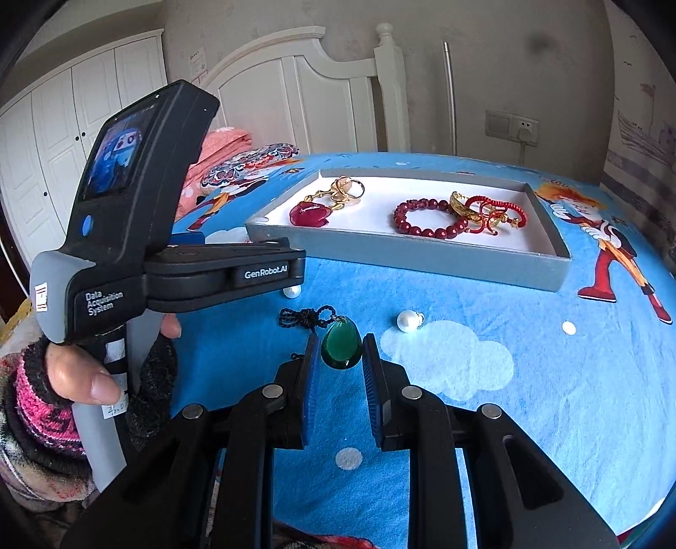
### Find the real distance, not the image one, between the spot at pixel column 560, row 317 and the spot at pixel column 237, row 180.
57.5 cm.

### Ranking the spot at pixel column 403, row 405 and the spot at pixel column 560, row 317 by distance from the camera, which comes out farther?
The spot at pixel column 560, row 317.

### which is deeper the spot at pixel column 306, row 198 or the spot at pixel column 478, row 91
The spot at pixel column 478, row 91.

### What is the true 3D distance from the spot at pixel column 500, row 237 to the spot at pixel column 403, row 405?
21.1 cm.

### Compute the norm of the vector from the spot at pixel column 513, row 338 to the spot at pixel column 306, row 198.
28.3 cm.

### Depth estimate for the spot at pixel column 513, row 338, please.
13.5 cm.

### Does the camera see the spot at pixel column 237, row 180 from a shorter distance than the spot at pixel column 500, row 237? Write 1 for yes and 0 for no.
0

